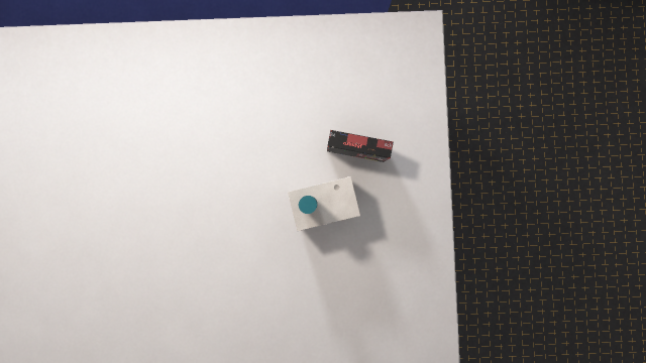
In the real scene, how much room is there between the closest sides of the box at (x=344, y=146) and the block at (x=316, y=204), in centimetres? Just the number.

3.2

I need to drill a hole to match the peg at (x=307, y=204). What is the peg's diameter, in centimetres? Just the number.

2.1

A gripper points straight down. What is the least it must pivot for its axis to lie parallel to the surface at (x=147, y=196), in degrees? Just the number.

90

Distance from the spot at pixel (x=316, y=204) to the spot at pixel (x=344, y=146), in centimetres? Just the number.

9.8

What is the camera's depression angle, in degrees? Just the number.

88

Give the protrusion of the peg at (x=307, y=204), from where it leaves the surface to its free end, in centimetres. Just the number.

5.4

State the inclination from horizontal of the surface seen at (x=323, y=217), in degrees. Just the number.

0

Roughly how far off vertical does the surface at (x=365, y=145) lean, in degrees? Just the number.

90

